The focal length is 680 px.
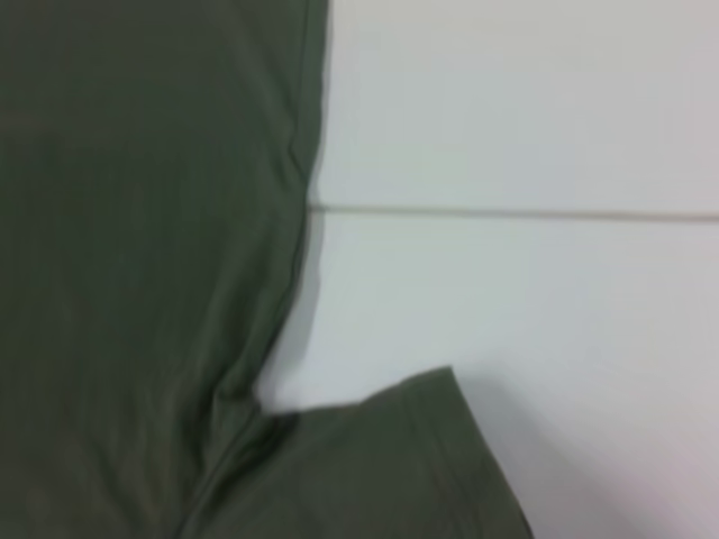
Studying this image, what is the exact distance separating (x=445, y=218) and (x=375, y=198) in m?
0.04

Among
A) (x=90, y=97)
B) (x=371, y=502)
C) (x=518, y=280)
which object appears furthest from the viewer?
(x=90, y=97)

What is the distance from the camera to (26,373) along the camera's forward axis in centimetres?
29.6

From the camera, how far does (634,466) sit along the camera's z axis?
0.861ft

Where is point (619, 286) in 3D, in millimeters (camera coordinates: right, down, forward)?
(112, 7, 303)

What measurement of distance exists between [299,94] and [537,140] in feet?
0.43

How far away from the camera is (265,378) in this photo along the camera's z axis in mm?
291

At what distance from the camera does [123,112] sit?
1.245 feet

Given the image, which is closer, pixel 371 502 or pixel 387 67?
pixel 371 502

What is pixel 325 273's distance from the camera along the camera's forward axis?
1.038 feet

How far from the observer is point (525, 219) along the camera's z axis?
325 mm

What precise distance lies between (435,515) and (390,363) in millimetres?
65

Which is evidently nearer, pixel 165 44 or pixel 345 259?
pixel 345 259

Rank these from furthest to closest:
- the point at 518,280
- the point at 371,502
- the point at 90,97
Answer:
1. the point at 90,97
2. the point at 518,280
3. the point at 371,502

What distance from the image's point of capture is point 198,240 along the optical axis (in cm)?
32.9

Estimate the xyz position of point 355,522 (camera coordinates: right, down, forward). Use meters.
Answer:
(-0.004, 0.093, 0.255)

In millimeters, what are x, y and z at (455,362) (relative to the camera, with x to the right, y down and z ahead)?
(38, 38, 289)

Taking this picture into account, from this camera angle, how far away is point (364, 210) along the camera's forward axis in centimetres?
33.5

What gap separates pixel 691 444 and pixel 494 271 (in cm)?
10.5

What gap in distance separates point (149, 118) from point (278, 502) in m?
0.22

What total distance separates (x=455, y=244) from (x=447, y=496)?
0.382ft

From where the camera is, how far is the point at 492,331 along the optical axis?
0.29 metres
